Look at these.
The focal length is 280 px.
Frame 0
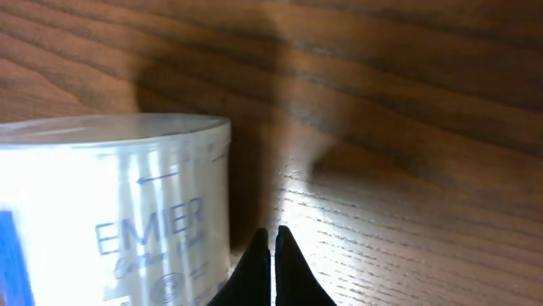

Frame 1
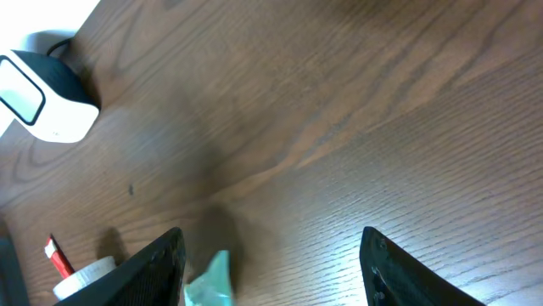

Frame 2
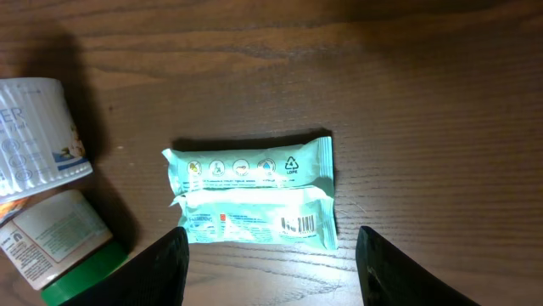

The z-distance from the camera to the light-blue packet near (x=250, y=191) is 20.3 cm.
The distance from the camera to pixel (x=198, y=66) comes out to 21.3 cm.
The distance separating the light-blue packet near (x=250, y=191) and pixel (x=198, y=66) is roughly 10.4 cm.
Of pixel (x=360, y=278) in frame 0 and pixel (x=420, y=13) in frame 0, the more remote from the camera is pixel (x=360, y=278) in frame 0.
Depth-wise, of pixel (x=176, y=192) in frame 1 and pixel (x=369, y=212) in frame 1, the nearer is pixel (x=369, y=212) in frame 1.
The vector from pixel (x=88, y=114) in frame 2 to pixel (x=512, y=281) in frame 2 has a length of 36.2 cm.
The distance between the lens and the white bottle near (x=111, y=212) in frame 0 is 8.4 cm.
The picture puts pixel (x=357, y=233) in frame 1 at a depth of 25.9 cm.
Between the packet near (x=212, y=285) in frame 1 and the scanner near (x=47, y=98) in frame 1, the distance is 32.9 cm.
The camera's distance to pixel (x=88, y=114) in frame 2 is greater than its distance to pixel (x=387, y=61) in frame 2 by 6.9 cm.
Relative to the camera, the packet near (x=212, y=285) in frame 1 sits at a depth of 32.6 cm.
